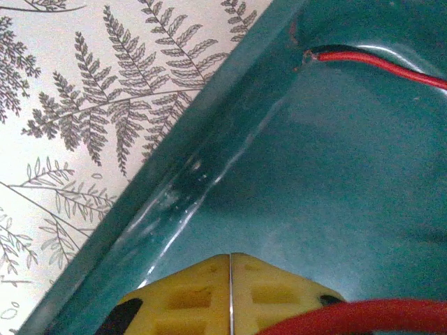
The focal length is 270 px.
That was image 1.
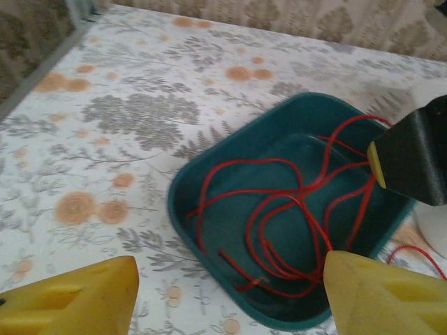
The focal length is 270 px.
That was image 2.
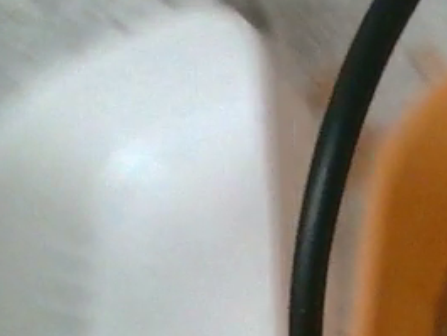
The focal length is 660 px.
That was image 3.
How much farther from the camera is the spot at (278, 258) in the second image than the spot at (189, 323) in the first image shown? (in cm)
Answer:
20.5 cm
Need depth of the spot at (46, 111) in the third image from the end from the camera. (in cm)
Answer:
12.8 cm
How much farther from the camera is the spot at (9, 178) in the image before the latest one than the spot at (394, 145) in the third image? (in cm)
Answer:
10.2 cm
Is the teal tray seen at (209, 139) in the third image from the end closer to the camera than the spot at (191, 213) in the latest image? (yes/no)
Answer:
Yes
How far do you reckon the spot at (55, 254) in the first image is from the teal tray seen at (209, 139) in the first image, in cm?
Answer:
9.6 cm
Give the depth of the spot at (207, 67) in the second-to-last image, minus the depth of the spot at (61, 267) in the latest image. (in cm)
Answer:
10.1 cm
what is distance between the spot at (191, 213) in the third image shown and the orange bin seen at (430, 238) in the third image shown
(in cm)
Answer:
14.2 cm
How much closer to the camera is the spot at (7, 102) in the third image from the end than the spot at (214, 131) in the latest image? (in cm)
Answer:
20.1 cm
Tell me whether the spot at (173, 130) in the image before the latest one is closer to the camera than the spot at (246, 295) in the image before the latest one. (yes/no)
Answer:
No
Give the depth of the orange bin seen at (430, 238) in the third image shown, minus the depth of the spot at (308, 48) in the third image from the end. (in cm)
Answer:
8.6 cm
